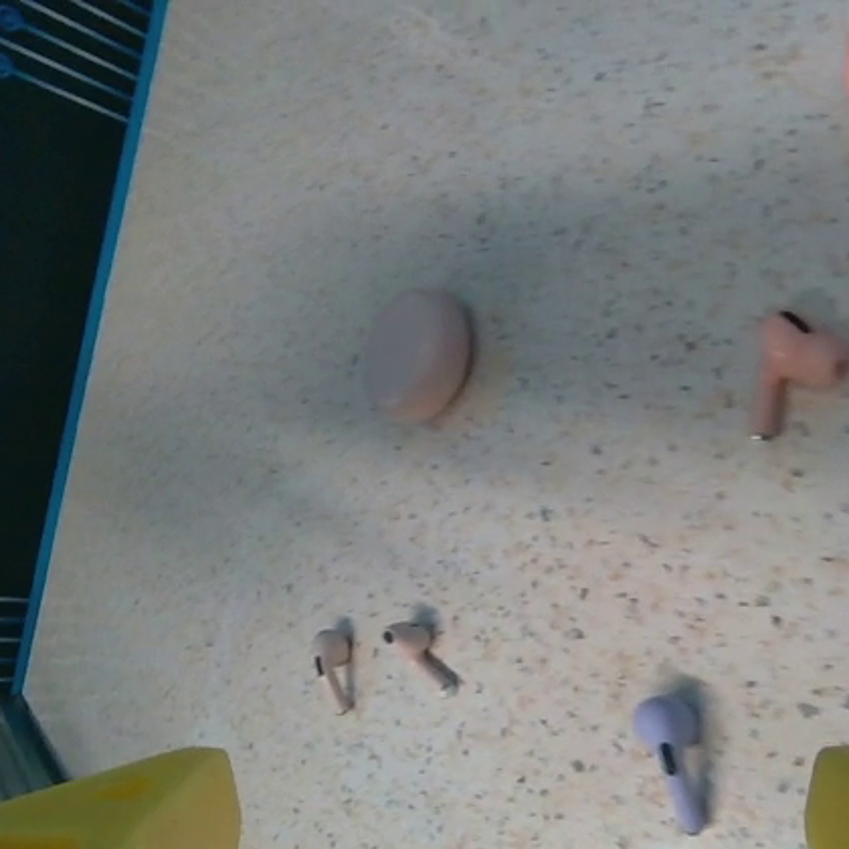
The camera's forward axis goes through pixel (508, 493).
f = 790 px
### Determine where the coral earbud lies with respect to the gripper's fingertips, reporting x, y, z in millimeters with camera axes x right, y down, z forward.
63, -64, 89

